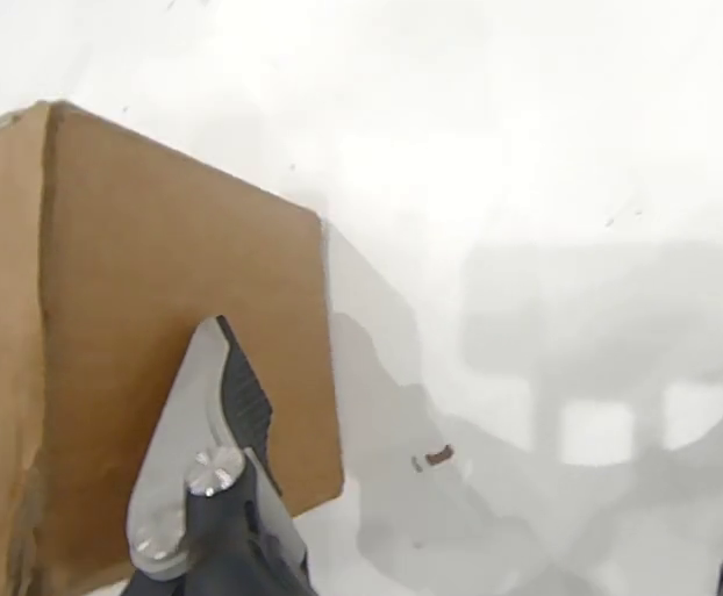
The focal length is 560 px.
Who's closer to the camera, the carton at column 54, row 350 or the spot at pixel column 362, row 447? The carton at column 54, row 350.
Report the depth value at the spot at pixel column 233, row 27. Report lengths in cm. Around 19.4cm.
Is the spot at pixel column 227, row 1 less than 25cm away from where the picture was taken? Yes.
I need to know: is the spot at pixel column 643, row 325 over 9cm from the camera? Yes.
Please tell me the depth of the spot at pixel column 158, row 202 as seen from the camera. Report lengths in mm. Around 114mm.
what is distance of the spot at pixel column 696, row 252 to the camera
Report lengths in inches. Around 4.6in.
